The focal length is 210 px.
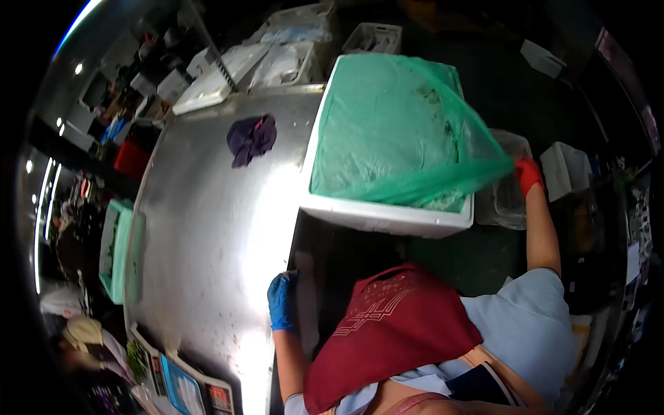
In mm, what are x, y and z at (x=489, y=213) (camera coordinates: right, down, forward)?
(900, 37, 1066)

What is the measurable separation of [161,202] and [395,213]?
984mm

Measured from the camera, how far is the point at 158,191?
0.726 m

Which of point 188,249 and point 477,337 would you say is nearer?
point 477,337

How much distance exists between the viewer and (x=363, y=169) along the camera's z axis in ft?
1.642

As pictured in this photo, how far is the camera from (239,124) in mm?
720

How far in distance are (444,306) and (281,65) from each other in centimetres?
122.1

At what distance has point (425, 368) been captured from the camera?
153 mm

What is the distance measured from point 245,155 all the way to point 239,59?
69.2cm

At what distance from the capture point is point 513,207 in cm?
125.9

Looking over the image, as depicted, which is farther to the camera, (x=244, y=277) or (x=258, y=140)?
(x=258, y=140)

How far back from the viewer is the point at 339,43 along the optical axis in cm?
130.0

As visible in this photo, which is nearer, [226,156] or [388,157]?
[388,157]

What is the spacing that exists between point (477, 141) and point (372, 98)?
12.34 inches

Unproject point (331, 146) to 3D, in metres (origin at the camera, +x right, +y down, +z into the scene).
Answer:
(-0.027, -0.152, 0.522)

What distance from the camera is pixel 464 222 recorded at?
448 mm

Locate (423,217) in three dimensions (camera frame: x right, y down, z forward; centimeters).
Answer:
(19.2, 2.3, 47.4)

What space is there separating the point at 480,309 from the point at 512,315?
4.4 centimetres

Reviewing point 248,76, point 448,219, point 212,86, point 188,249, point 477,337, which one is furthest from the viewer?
point 248,76

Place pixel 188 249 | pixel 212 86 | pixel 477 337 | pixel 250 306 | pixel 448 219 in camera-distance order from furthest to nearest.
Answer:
pixel 212 86 > pixel 188 249 > pixel 250 306 > pixel 448 219 > pixel 477 337

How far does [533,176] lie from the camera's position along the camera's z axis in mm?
333

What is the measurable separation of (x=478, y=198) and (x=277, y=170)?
1.237 m

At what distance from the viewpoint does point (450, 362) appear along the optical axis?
14.7 cm
